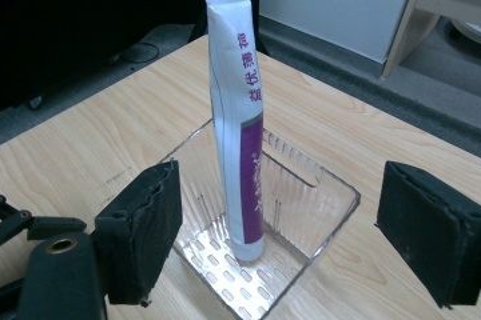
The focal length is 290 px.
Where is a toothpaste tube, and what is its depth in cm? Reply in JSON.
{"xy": [235, 86], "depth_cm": 16.6}
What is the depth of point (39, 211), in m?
0.290
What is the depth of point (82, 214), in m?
0.287
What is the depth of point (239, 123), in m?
0.180
